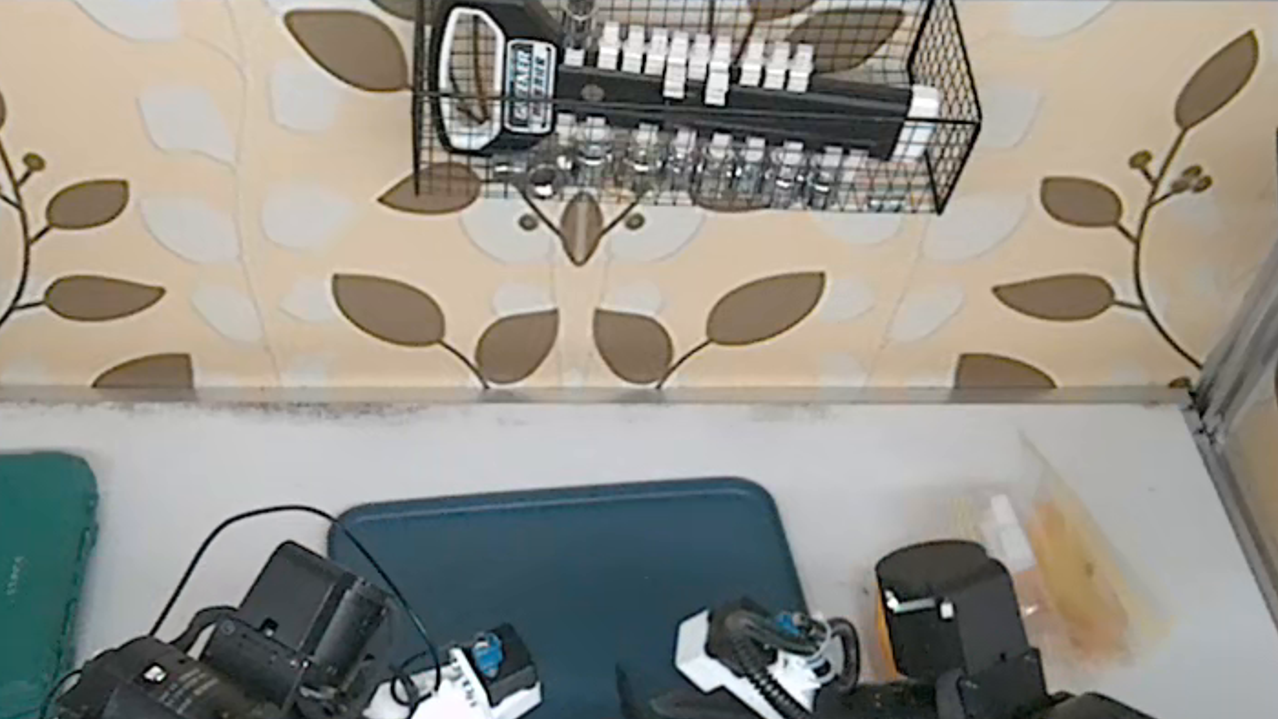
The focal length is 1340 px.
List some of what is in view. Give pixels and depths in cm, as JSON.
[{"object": "black socket set holder", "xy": [506, 73], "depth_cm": 86.0}]
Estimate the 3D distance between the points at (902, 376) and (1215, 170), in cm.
30.0
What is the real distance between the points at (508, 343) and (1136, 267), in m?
0.548
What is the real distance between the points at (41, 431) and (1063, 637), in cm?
88.0
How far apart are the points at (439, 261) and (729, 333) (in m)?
0.271
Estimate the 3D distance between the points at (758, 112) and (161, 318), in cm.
59.5
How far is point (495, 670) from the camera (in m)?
0.688
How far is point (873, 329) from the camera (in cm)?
121.4
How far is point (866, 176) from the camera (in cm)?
88.4
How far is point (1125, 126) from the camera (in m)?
1.053
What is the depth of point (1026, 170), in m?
1.084
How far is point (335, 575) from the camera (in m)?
0.607
